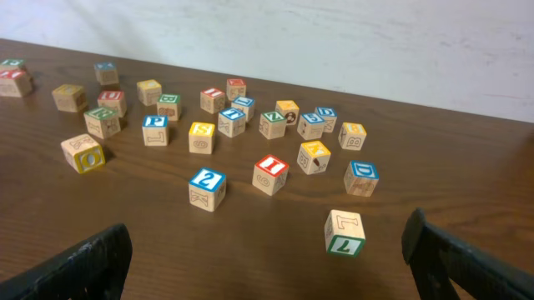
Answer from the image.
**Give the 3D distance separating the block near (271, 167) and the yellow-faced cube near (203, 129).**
10.9 centimetres

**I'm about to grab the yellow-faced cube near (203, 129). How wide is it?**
3.3 centimetres

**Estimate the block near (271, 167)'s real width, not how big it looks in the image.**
4.3 centimetres

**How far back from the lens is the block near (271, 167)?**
31.2 centimetres

